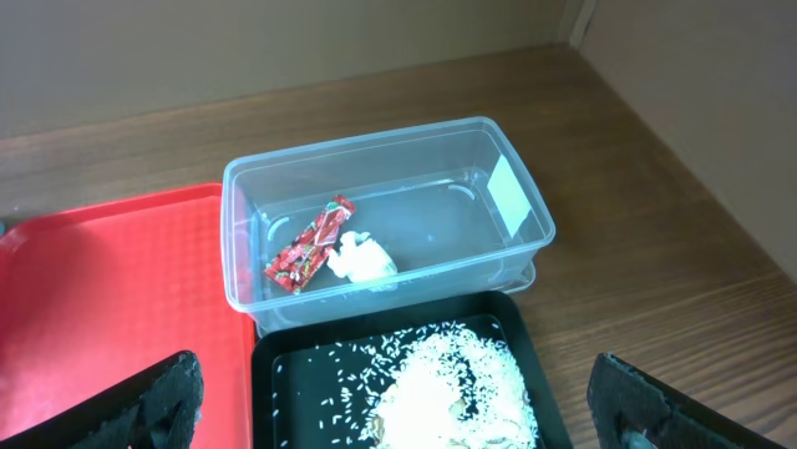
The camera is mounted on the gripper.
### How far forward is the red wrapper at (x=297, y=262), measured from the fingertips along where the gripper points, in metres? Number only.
0.328

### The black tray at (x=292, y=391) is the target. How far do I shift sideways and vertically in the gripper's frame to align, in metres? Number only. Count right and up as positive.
(-0.103, -0.246)

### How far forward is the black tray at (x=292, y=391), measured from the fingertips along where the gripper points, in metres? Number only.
0.222

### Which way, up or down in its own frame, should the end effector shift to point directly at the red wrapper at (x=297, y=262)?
down

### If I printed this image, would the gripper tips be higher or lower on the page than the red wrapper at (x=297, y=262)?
lower

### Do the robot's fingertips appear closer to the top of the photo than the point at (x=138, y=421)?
yes

